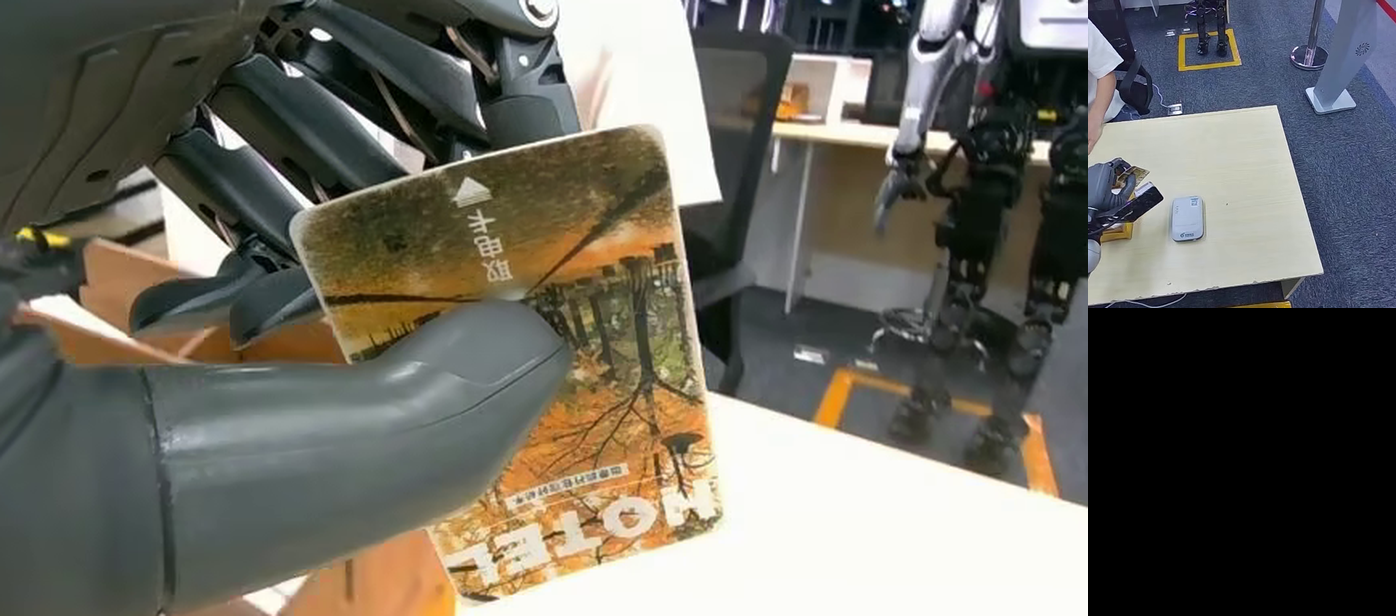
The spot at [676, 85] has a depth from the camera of 690 mm.
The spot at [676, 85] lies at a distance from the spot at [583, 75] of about 98 mm.
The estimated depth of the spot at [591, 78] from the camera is 717 mm.
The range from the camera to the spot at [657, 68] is 688 mm.
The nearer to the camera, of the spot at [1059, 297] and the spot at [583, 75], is the spot at [583, 75].
